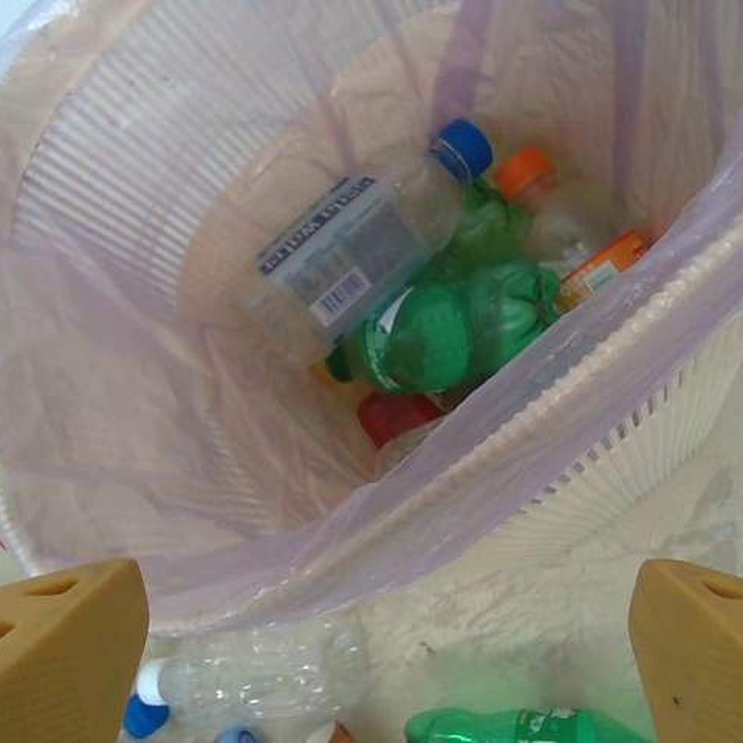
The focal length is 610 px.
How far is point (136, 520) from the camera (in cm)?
17.3
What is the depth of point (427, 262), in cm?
33.5
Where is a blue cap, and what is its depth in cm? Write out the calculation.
Pixel: (460, 147)
Edges: (443, 129), (485, 170)
Apparent span = sqrt((485 - 443)**2 + (170 - 129)**2) = 59 px
Real span ~ 3.2 cm
Distance from the camera = focal length * real span / apparent span = 610 * 3.2 / 59 = 33.1 cm
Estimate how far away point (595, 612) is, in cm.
35.6
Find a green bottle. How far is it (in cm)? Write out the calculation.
Pixel: (451, 333)
Edges: (432, 284), (459, 384)
Apparent span = sqrt((459 - 432)**2 + (384 - 284)**2) = 104 px
Real span ~ 5.8 cm
Distance from the camera = focal length * real span / apparent span = 610 * 5.8 / 104 = 34.0 cm
